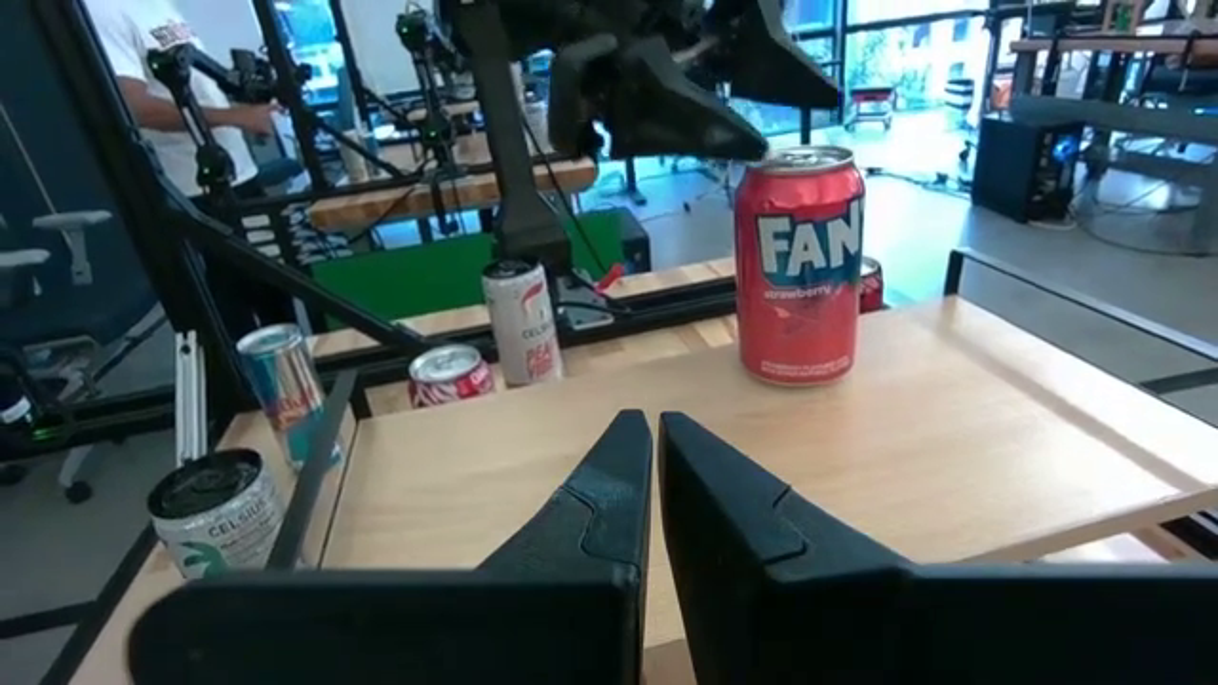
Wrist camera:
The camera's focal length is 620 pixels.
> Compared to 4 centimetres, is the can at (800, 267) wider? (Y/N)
Y.
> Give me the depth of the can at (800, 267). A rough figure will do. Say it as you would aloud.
Thirty-one centimetres.
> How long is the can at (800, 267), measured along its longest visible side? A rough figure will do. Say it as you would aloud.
Twelve centimetres.
